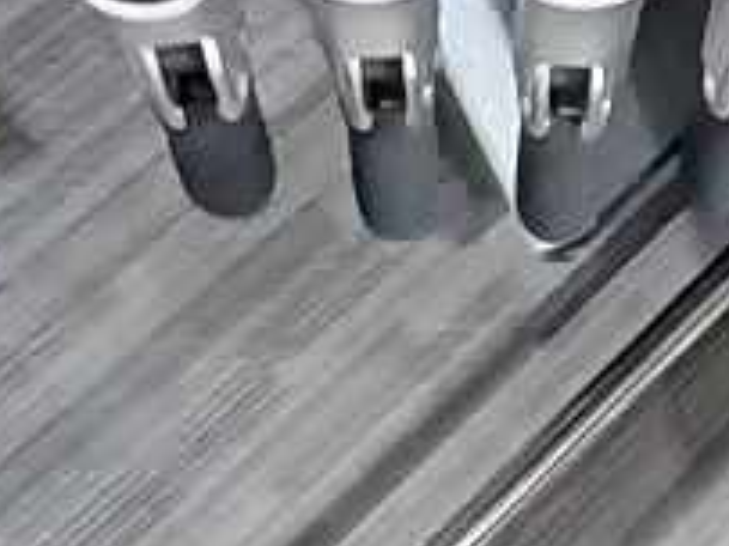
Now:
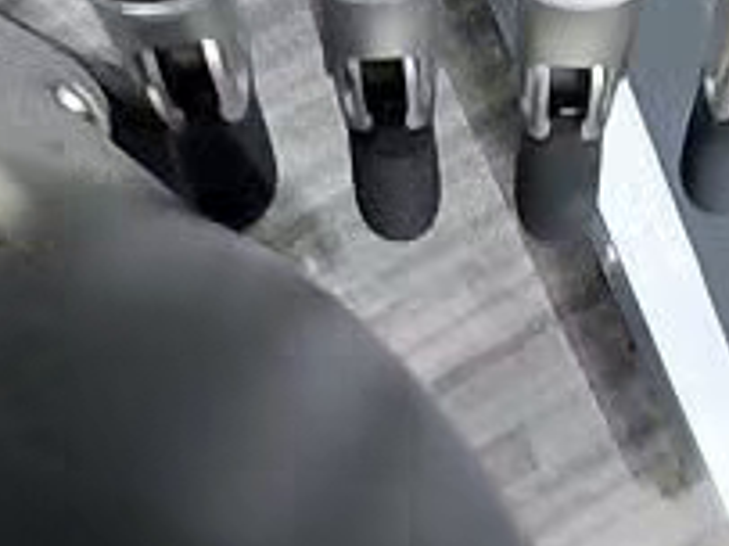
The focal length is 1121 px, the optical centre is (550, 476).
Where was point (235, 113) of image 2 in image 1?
on the gripper
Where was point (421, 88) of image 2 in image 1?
on the gripper
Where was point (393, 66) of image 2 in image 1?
on the gripper
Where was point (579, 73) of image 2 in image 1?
on the gripper
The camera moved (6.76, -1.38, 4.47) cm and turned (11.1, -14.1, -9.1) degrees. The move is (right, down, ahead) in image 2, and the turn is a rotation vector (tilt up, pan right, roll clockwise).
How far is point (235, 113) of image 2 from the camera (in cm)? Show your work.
Same point in image 1: it moves with the camera, so can't triangulate
Depth by eye: about 16.9 cm
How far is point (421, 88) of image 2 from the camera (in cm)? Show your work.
Same point in image 1: it moves with the camera, so can't triangulate
Depth by eye: about 17.5 cm
